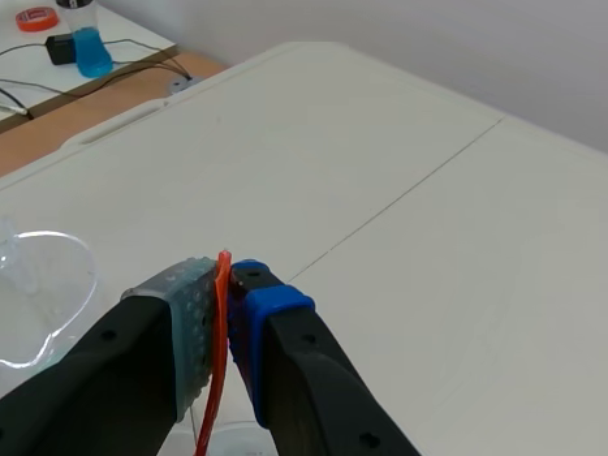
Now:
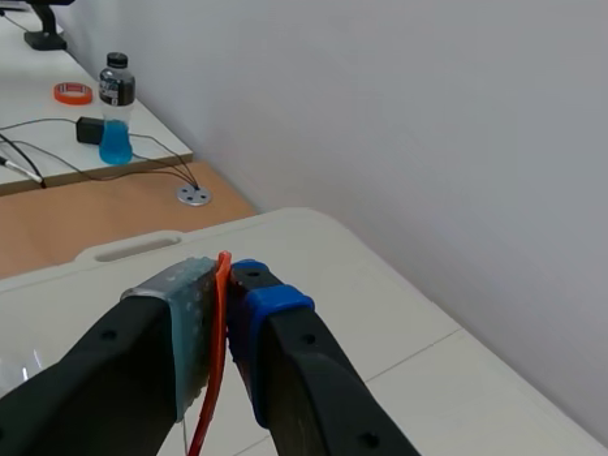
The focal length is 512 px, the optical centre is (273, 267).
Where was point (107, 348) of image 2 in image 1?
on the gripper
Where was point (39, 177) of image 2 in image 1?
[24, 109]
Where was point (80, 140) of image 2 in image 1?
[55, 62]
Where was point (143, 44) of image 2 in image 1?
out of view
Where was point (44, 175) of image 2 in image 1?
[28, 105]
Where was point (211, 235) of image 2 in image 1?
[197, 92]
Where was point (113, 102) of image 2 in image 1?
[72, 4]
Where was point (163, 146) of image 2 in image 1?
[143, 45]
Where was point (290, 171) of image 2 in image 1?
[280, 21]
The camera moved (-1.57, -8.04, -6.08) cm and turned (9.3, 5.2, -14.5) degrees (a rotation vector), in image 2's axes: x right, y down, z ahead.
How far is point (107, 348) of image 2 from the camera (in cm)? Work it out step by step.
Same point in image 1: it moves with the camera, so can't triangulate
Depth: about 8.4 cm
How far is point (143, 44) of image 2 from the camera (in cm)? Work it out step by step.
Same point in image 1: out of view, so can't triangulate
Depth: about 124.0 cm
